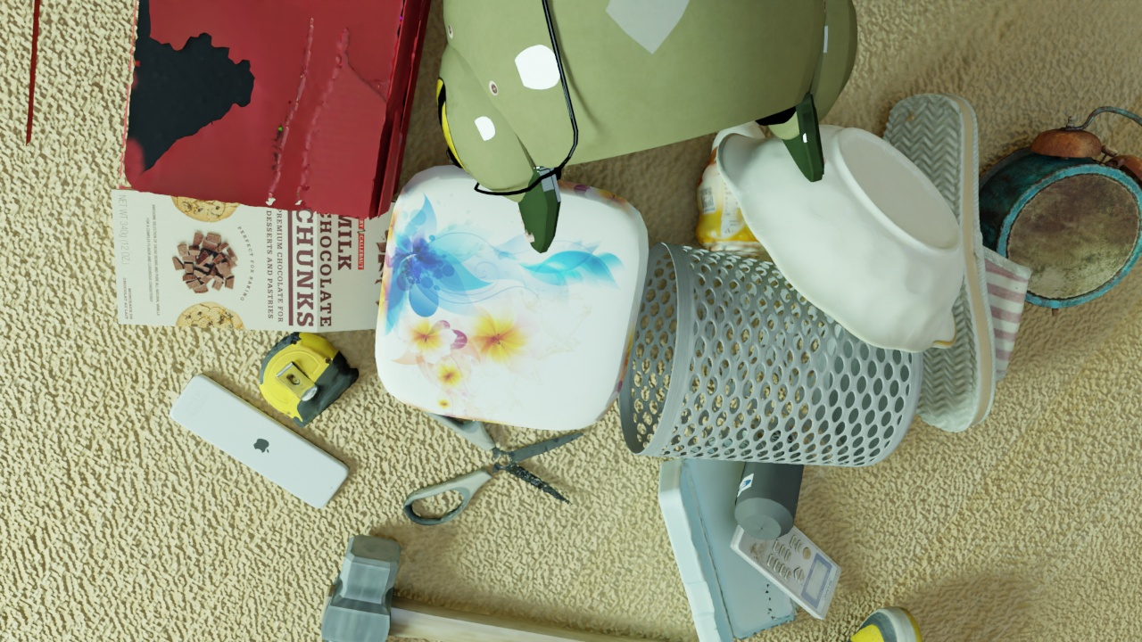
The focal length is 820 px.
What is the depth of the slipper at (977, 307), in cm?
63.7
